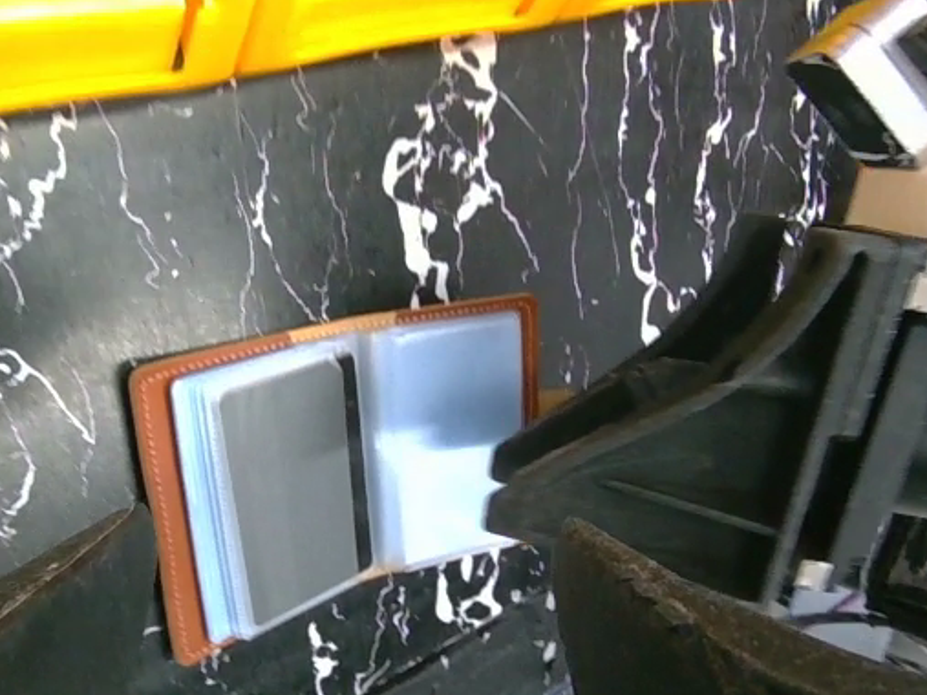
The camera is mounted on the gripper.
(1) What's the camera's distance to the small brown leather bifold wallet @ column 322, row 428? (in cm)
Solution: About 27.0 centimetres
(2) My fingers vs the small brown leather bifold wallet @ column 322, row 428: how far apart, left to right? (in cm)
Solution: 1.0 centimetres to the left
